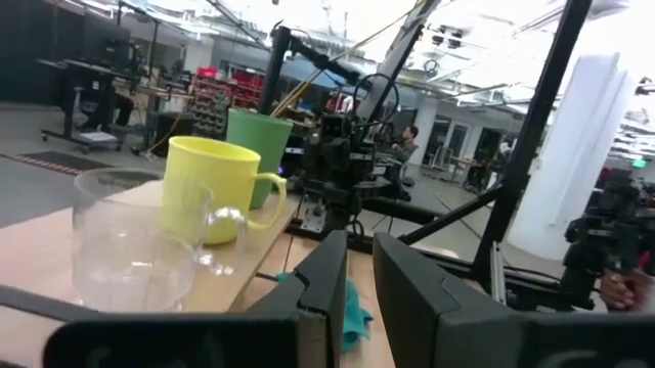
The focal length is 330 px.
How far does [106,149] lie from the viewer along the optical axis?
12.900ft

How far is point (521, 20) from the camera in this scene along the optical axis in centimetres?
445.9

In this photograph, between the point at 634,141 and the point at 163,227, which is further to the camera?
the point at 634,141

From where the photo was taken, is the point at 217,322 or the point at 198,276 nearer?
the point at 217,322

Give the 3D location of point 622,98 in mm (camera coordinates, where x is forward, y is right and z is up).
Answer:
(3275, 2921, 887)

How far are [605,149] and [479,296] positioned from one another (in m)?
4.321

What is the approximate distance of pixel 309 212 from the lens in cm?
84.2

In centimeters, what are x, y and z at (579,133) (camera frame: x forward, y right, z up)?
(337.0, 256.3, 55.5)

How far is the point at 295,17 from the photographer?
493.5 centimetres

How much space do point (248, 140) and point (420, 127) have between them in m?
4.869

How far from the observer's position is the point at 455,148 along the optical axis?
4896mm

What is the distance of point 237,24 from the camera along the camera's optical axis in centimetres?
487.6

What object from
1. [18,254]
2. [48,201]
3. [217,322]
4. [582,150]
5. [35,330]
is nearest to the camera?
[217,322]

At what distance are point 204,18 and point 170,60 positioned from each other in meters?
0.800

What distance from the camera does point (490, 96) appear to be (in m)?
4.715

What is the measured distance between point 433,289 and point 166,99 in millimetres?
5076

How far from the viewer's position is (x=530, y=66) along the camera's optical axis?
14.927 feet
